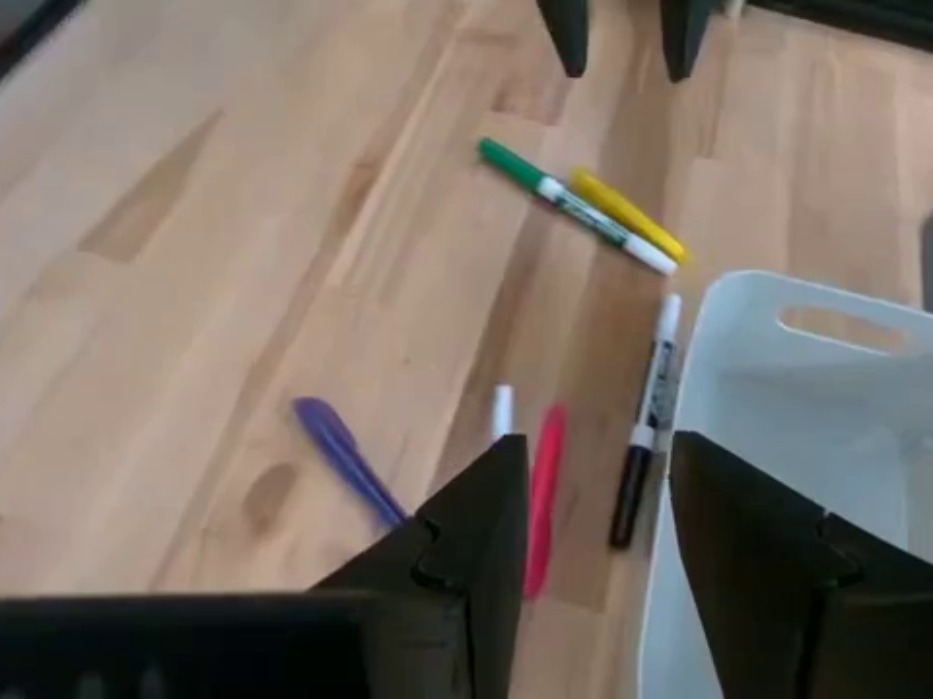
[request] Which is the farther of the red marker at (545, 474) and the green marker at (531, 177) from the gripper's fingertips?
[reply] green marker
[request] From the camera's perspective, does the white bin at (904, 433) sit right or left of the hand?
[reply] right
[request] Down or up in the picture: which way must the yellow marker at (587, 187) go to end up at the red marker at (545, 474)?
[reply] down
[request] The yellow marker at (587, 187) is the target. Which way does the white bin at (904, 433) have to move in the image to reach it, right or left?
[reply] left
